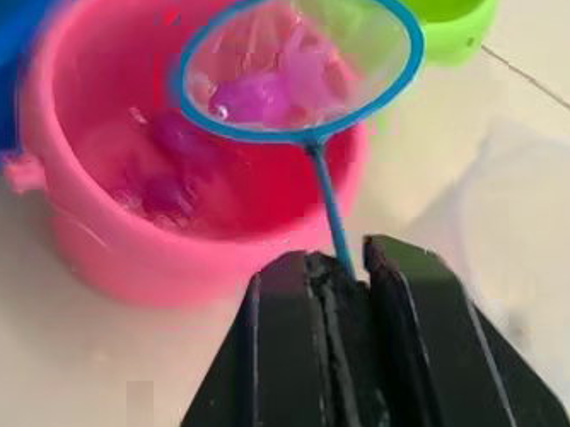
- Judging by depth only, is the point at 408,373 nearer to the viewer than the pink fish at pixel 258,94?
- Yes
